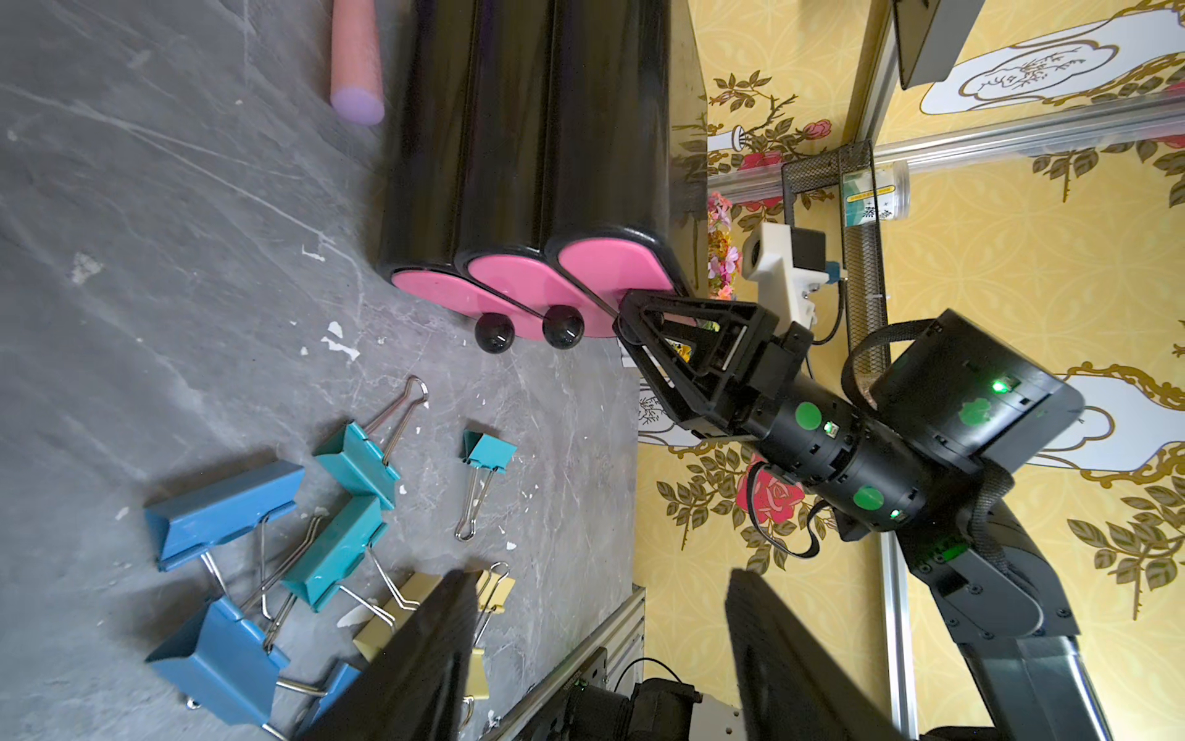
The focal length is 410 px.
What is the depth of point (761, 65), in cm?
59.8
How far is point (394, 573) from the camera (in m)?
0.27
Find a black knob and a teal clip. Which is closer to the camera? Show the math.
Black knob: at (495, 328), depth ≈ 31.1 cm
Teal clip: at (335, 554), depth ≈ 21.2 cm
Compare the depths: 21.2 < 31.1
Closer to the camera: teal clip
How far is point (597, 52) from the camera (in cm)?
21.1
